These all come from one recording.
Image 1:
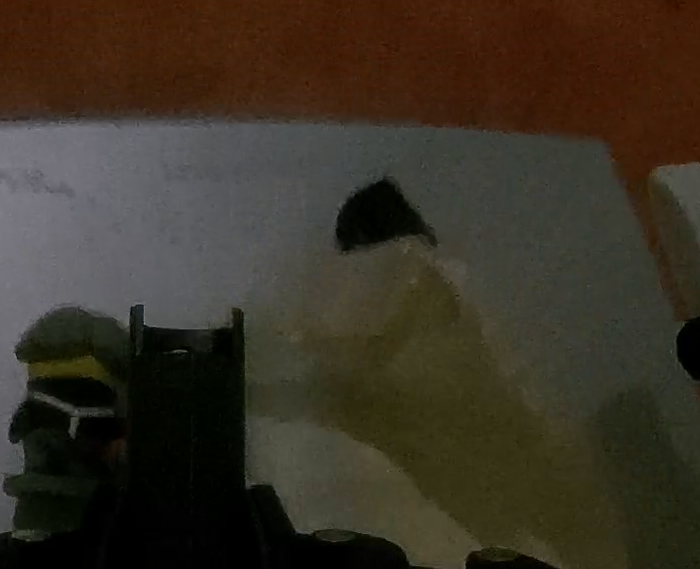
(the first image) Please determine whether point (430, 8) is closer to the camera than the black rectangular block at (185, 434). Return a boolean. False
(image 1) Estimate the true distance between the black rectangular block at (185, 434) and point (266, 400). 4.0 inches
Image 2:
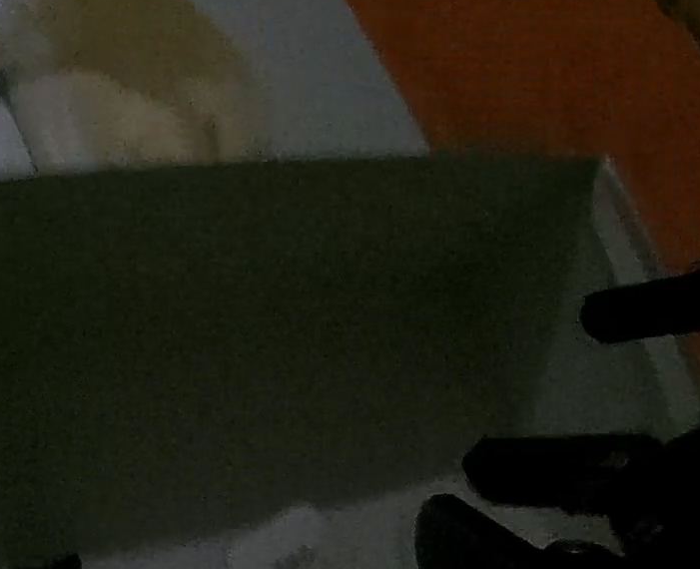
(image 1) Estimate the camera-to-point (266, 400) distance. 9.4 inches
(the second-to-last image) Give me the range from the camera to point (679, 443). 12.7 inches
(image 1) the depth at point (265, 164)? 12.0 inches
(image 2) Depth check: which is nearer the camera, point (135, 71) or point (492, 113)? Point (135, 71)
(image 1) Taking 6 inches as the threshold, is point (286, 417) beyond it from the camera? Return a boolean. True
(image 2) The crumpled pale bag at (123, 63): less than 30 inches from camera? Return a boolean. True
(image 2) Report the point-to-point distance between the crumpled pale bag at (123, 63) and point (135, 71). 0.3 inches
